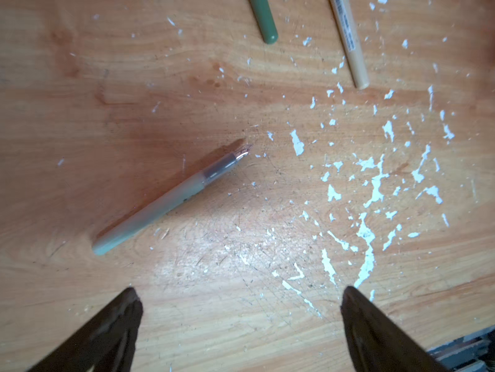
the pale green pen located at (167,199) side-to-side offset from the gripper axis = Left by 1.8 inches.
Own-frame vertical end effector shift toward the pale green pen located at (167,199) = Up.
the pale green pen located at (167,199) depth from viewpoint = 5.6 inches.
